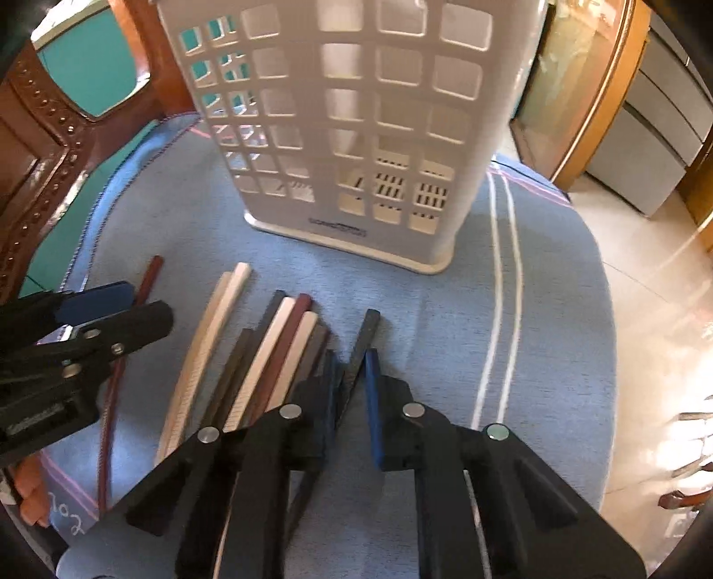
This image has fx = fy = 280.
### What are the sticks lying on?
They're on a blue fabric surface with a few pale stripes.

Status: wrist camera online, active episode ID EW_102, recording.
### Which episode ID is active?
EW_102

### Where along the depth axis is the black stick at (366, 335), counting from the camera? Answer in mm.
127

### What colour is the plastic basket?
The basket is white.

### how far is it the white basket at (356, 132) to the black stick at (366, 335)
Answer in mm.
88

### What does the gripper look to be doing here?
It seems to be picking up sticks, possibly to put them in the basket.

### Tell me how far into the scene the white basket at (356, 132) sits, measured from the camera. Answer in mm.
92

### Depth to the surface at (350, 111), please. Answer in mm.
82

